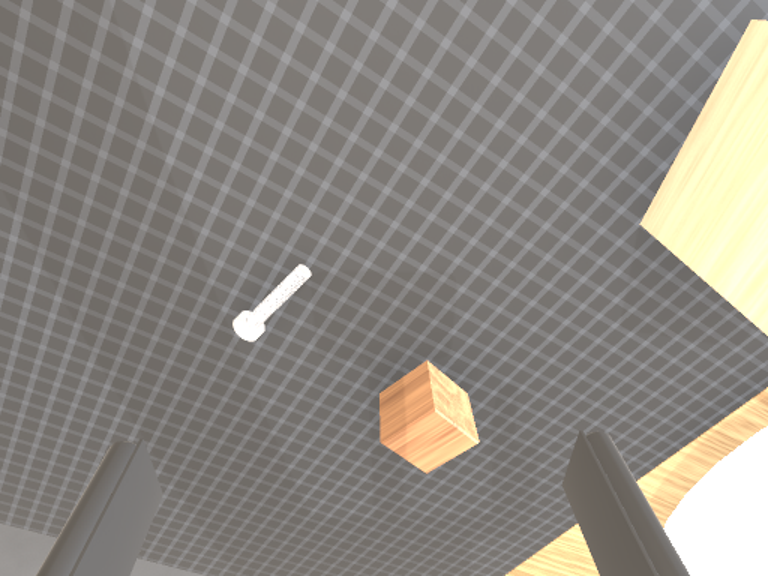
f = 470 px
Check: the bolt lies to the left of the end effector?
Yes.
In the direction the gripper is pointing, how far off is the bolt? (in centimeters)
Around 6.5 cm.
How much further along its pointing direction must the tool tip go to reach the level of the block at (426, 419)? (in centimeters)
Around 4.6 cm.
Looking at the image, how far left or right of the fingertips is the surface at (629, 360)? (in centimeters)
Right: 11.4 cm.
How far must the jaws travel forward to reach the level of the surface at (521, 480)? (in centimeters)
Around 7.6 cm.
Which way should the end effector shift to line up with the block at (426, 419), left or right?
Right.
Find the gripper displacement, left-right and up-down in the camera view, that aligns it with the surface at (521, 480). (in centimeters)
Right: 8.0 cm; down: 11.3 cm.
Looking at the image, is the surface at (8, 402) situated on the gripper's left or right?
Left.
